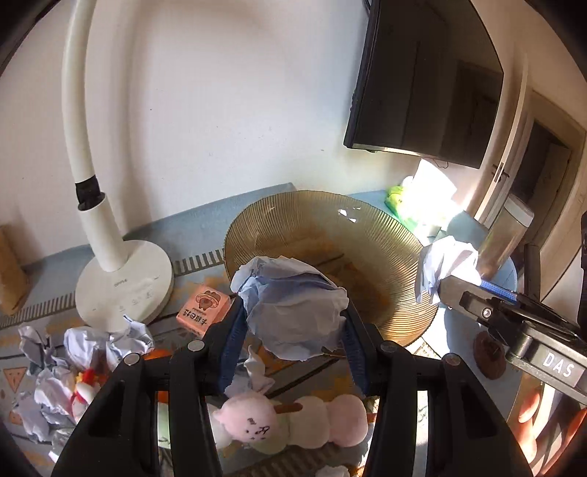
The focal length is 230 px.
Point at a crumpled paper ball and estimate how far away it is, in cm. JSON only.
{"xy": [293, 312], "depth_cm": 9.9}
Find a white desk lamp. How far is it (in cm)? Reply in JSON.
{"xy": [122, 282], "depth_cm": 23.2}
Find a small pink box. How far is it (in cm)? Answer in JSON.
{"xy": [204, 308], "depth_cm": 23.4}
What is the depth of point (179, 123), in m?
0.252
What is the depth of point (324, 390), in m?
0.202
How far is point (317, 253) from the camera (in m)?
0.350
